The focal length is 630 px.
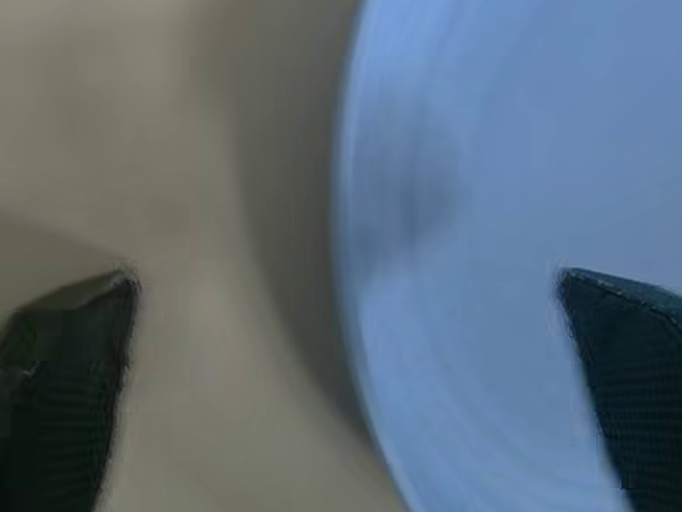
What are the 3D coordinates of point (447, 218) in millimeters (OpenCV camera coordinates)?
(19, -7, 116)

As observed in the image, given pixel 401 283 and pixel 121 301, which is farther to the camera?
pixel 401 283

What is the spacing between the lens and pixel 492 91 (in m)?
0.12

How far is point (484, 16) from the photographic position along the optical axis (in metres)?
0.11

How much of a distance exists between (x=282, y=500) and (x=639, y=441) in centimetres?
5.9

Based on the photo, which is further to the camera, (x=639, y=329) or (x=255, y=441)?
(x=255, y=441)

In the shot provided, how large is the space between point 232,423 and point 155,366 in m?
0.02

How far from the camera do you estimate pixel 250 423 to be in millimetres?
108

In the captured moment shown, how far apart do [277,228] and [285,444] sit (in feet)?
0.13

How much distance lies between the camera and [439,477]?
0.394 feet

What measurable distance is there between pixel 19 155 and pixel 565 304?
0.09 m

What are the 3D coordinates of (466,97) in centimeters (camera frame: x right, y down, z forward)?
(2.3, -2.9, 11.4)

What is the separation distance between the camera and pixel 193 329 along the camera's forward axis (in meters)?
0.10

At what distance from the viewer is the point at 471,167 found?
0.12 meters

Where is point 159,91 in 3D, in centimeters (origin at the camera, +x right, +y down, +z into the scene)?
(-2.8, -2.6, 9.5)

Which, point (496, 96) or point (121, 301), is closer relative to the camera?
point (121, 301)

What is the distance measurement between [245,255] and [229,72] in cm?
3.0

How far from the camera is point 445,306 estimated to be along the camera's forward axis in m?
0.12

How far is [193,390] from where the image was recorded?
0.10 metres

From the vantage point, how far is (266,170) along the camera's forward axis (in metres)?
0.10
